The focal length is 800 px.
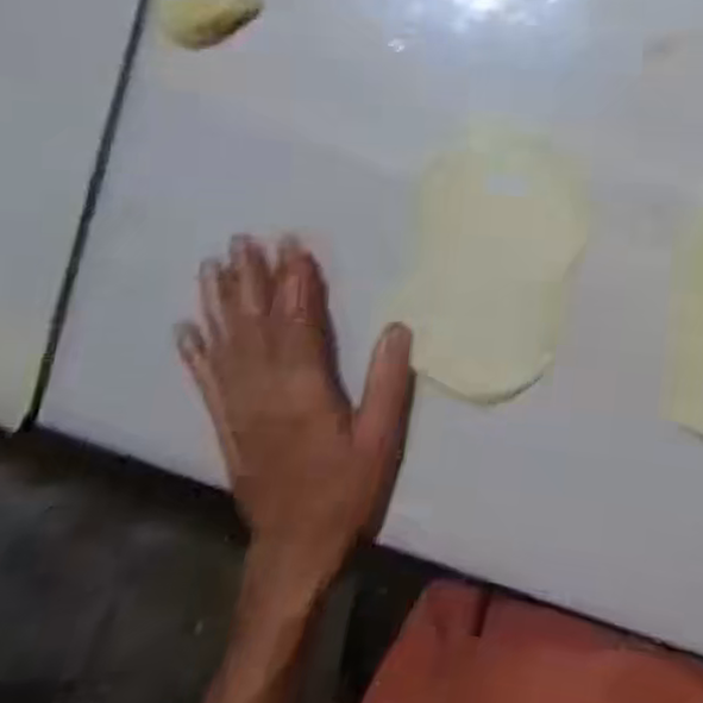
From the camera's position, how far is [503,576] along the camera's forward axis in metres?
0.44

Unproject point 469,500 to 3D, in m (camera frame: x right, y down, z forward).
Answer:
(0.065, 0.080, 0.441)

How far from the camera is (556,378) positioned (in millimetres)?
438

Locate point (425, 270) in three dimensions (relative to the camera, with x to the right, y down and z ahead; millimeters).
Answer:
(41, -44, 430)

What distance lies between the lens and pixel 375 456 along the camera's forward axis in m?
0.43

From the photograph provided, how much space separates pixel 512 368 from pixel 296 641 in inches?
6.89

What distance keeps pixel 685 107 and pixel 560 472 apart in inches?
8.46

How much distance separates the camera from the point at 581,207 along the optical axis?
16.96 inches

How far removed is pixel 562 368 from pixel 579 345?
0.053 feet

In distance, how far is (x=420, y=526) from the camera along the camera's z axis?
17.28 inches

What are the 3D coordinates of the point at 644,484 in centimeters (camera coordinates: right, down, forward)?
(16.3, 7.4, 43.4)

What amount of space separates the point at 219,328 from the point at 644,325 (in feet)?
0.76

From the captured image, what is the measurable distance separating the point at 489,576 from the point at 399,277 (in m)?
0.17

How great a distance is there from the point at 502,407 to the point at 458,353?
0.04 meters

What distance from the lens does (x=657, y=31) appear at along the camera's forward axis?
0.40 metres

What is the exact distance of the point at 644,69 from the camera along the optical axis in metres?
0.41

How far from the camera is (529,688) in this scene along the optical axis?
1.417ft

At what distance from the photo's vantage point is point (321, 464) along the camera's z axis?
16.90 inches
